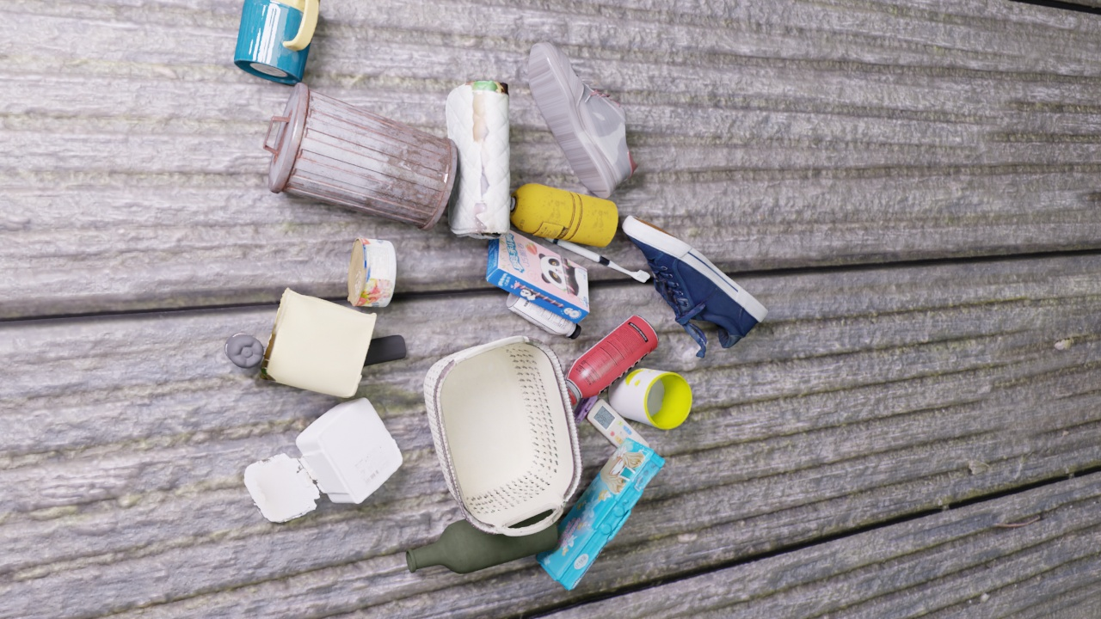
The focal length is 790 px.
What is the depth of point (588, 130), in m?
1.07
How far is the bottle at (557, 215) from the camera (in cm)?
111.0
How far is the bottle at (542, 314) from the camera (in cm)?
112.7
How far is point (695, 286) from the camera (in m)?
1.15
